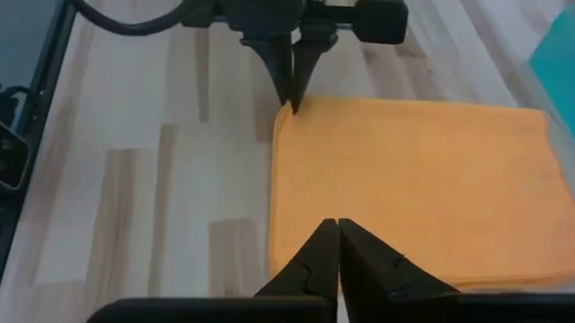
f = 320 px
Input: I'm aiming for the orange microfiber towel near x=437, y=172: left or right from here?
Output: Confirmed: right.
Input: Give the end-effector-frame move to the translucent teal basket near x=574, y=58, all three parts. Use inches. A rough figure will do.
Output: The move is 12 inches to the right, 2 inches up and 11 inches forward.
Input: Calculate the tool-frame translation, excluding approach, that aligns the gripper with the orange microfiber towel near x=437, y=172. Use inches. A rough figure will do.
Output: The sideways and vertical offset from the gripper's axis to the orange microfiber towel near x=437, y=172 is 5 inches to the right and 2 inches down.
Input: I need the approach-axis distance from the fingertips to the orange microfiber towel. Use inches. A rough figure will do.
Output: I'd say 8 inches.
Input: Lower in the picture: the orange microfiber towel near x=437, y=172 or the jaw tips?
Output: The jaw tips are lower in the picture.
